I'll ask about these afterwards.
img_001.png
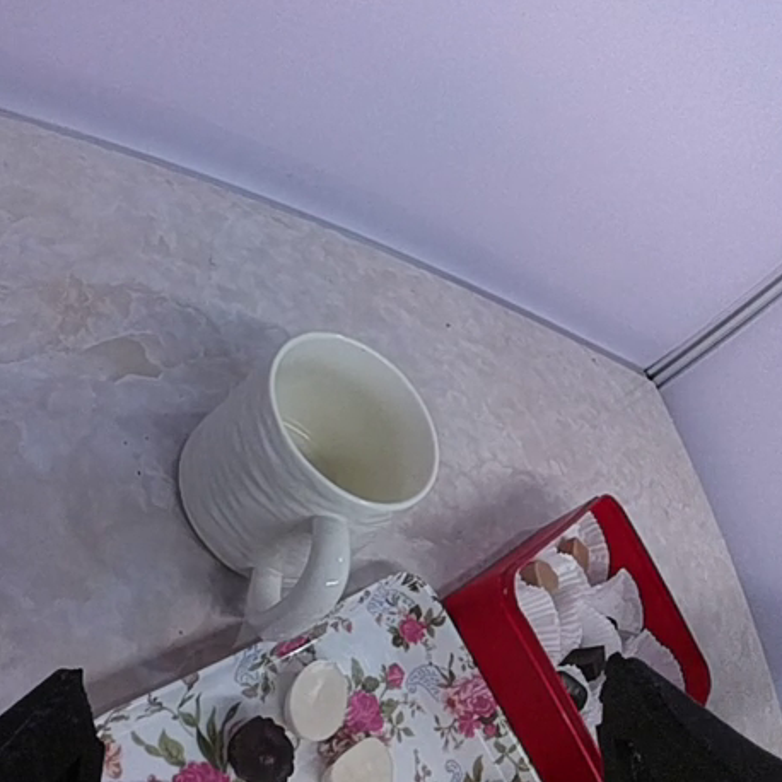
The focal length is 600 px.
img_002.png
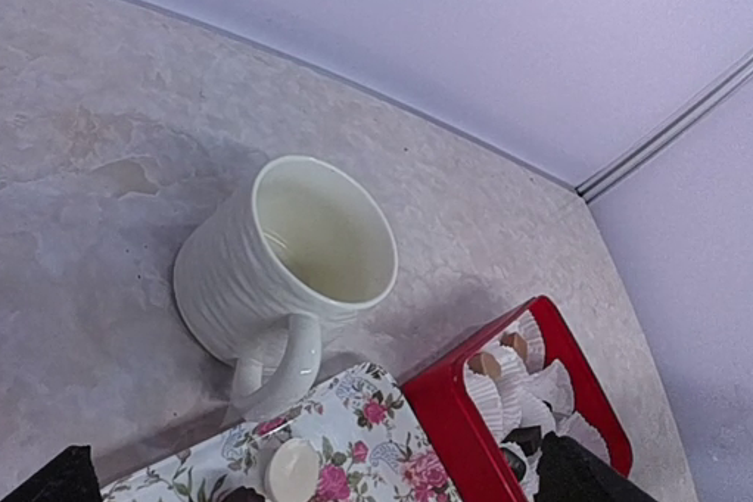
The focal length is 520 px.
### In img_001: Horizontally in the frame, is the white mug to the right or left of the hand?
Left.

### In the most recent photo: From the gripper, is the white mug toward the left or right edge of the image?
Left.

